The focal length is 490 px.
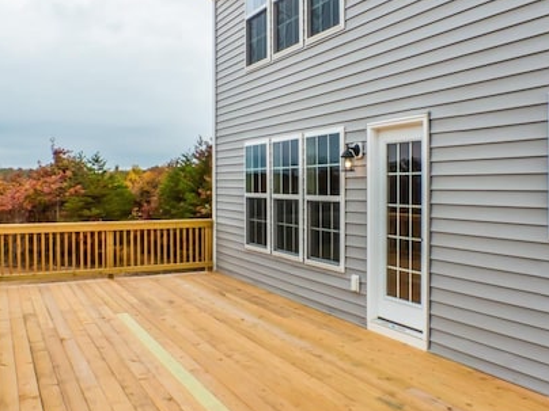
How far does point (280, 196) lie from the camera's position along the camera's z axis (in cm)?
626

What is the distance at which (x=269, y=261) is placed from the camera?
21.6 ft

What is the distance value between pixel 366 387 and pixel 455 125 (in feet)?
6.75

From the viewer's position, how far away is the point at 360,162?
4.78 metres

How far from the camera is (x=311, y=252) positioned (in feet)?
18.5

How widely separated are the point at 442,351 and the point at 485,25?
251 cm

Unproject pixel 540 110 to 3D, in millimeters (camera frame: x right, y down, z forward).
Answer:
(1718, -614, 3052)

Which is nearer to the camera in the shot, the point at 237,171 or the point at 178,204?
the point at 237,171

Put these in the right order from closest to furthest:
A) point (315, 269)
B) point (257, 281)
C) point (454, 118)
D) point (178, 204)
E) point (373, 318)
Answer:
1. point (454, 118)
2. point (373, 318)
3. point (315, 269)
4. point (257, 281)
5. point (178, 204)

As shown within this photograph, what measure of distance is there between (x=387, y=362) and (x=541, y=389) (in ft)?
3.59

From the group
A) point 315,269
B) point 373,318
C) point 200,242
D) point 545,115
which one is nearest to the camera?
point 545,115

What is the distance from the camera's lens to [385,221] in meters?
4.57

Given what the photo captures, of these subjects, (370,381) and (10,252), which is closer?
(370,381)

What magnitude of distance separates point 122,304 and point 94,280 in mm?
1957

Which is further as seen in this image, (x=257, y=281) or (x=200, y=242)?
(x=200, y=242)

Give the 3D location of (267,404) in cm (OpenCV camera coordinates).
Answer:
(-4, 125, 304)

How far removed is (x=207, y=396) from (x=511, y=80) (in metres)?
2.94

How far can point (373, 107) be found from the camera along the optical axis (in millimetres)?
4596

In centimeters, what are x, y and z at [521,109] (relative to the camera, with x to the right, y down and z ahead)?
(166, -65, 318)

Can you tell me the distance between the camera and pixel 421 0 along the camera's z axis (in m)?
3.99

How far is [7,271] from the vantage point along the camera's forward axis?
25.5 ft

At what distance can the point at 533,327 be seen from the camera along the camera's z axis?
3.11m

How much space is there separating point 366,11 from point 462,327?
305cm
